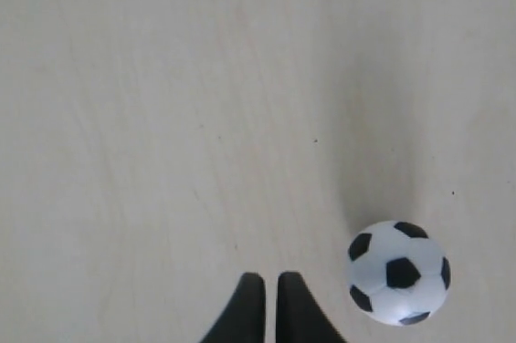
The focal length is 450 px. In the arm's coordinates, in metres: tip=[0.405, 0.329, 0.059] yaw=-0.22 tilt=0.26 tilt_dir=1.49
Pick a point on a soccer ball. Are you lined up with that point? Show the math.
Soccer ball: at (398, 267)
Where the gripper would land: (275, 254)
Error right in the picture ≈ 0.038 m
Error up in the picture ≈ 0.005 m, after correcting for the viewing angle (in raw pixels, the point is below the landing spot)
Picture right, in the arm's axes = (cos(yaw), sin(yaw)) = (cos(-0.22), sin(-0.22)) = (0.976, -0.218)
Picture up, in the arm's axes = (-sin(yaw), cos(yaw)) = (0.218, 0.976)
Move = error right · picture right + error up · picture up = 0.038 · (0.976, -0.218) + 0.005 · (0.218, 0.976) = (0.038, -0.003) m
Goal = tip + move = (0.405, 0.329) + (0.038, -0.003) = (0.443, 0.326) m
Length of the move = √(0.038² + (-0.003)²) = 0.038 m
Lined up (within 0.02 m)? 0.038 ≥ 0.02, so no
